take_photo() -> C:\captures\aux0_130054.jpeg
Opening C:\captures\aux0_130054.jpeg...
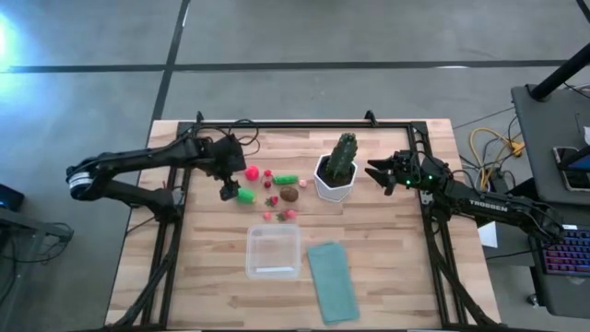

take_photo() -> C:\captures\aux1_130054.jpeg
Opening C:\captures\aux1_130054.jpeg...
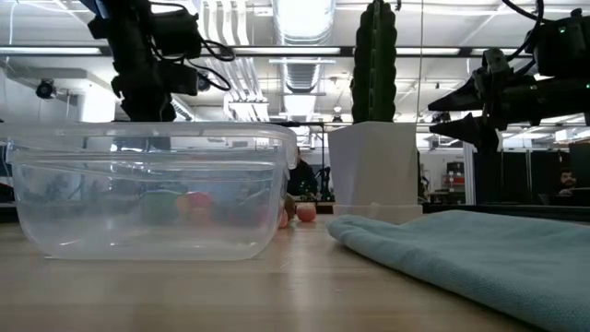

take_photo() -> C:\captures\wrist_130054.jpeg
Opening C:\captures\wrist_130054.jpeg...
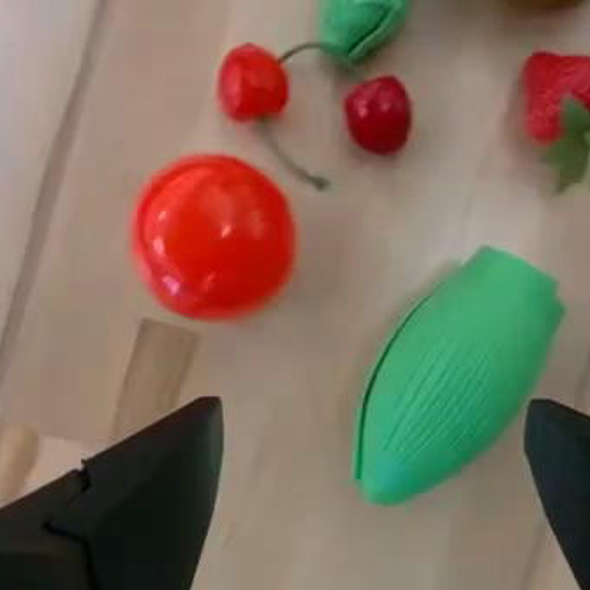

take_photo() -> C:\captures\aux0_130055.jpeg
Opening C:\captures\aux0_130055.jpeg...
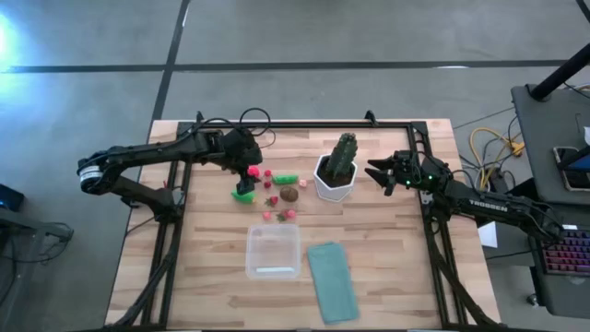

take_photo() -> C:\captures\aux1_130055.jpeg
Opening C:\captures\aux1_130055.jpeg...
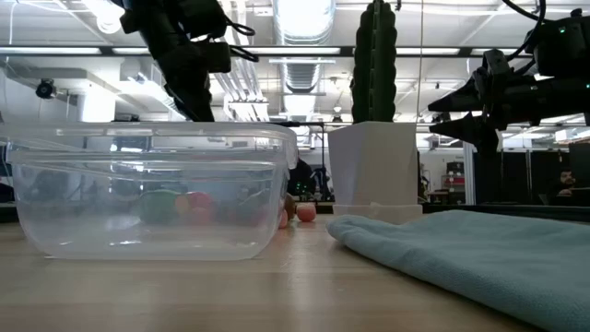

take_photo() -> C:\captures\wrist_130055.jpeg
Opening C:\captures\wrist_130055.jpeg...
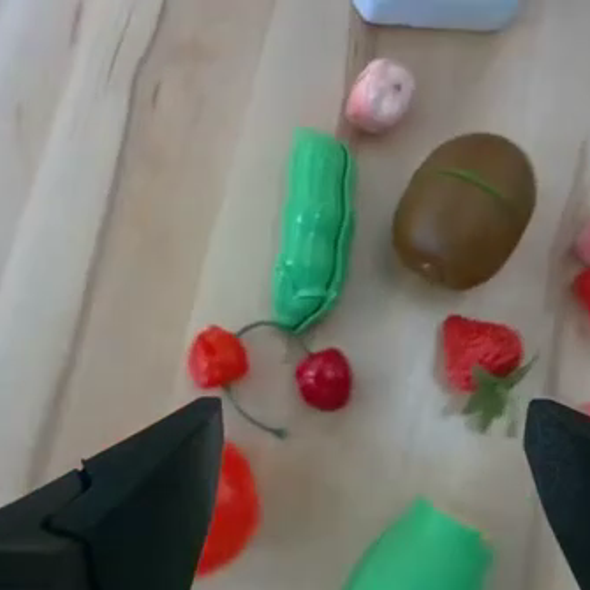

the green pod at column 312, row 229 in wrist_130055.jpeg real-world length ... 8.5 cm
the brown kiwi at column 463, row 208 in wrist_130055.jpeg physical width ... 4.9 cm
